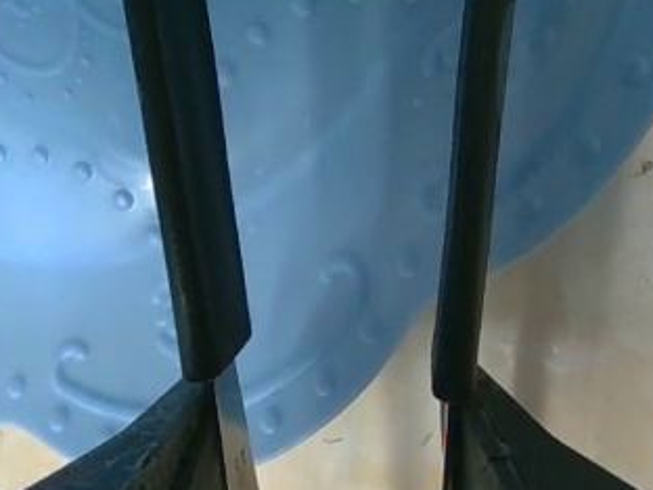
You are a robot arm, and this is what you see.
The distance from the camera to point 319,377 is 168 millimeters.
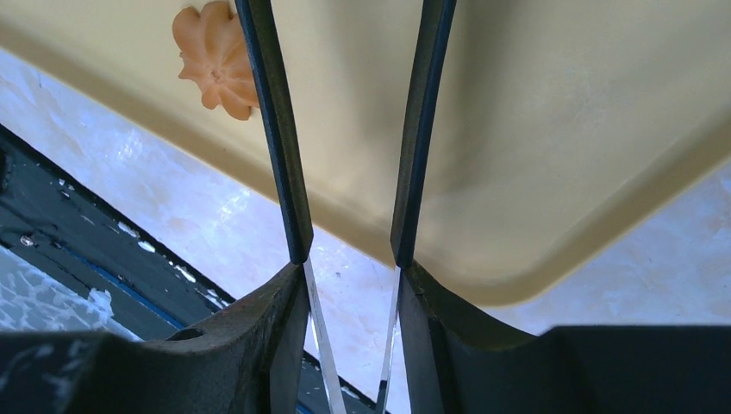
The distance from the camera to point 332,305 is 243 millimeters.
